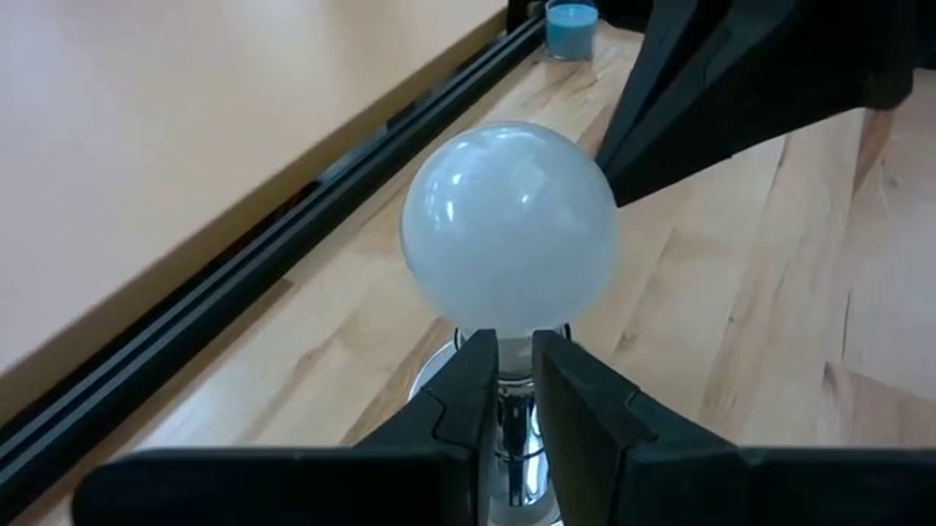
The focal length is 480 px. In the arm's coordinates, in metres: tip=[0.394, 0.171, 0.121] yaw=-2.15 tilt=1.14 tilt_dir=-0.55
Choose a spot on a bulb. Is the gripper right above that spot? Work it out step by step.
Bulb: at (508, 231)
Where the gripper would land: (515, 349)
Error right in the image: about -0.001 m
Error up in the image: about 0.012 m
Image right, in the arm's axes = (cos(yaw), sin(yaw)) = (cos(-2.15), sin(-2.15)) = (-0.547, -0.837)
Image up, in the arm's axes = (-sin(yaw), cos(yaw)) = (0.837, -0.547)
Move = error right * image right + error up * image up = -0.001 * (-0.547, -0.837) + 0.012 * (0.837, -0.547) = (0.011, -0.006) m
Goal = tip + move = (0.394, 0.171) + (0.011, -0.006) = (0.405, 0.165) m
Distance to move = sqrt(0.011^2 + (-0.006)^2) = 0.013 m
Lined up (within 0.02 m)? 0.013 < 0.02, so yes
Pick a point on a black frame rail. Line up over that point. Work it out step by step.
Black frame rail: at (60, 428)
Where the gripper would land: (515, 349)
Error right in the image: about -0.207 m
Error up in the image: about 0.037 m (measured in the arm's xy plane; from this camera angle, the point appears below the landing spot)
Image right, in the arm's axes = (cos(yaw), sin(yaw)) = (cos(-2.15), sin(-2.15)) = (-0.547, -0.837)
Image up, in the arm's axes = (-sin(yaw), cos(yaw)) = (0.837, -0.547)
Move = error right * image right + error up * image up = -0.207 * (-0.547, -0.837) + 0.037 * (0.837, -0.547) = (0.144, 0.153) m
Goal = tip + move = (0.394, 0.171) + (0.144, 0.153) = (0.538, 0.324) m
Distance to move = sqrt(0.144^2 + 0.153^2) = 0.210 m
Lined up before moving (within 0.02 m)? 0.210 >= 0.02, so no
